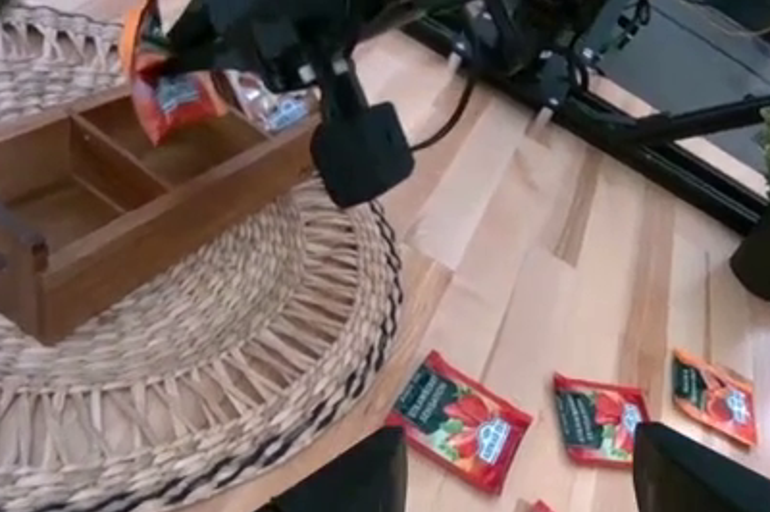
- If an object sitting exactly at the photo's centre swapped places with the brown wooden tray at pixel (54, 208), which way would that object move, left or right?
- left
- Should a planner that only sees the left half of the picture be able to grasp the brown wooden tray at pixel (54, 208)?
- yes
